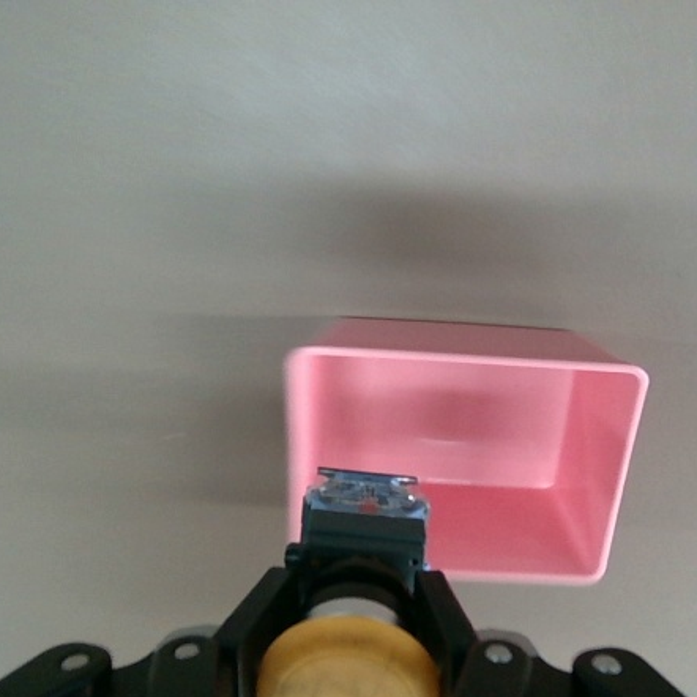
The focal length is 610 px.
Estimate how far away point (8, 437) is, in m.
0.331
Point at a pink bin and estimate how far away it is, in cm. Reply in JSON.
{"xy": [513, 421], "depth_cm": 32.8}
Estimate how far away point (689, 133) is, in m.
0.275
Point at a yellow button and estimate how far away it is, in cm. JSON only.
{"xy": [349, 685], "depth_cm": 12.4}
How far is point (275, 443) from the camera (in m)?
0.333
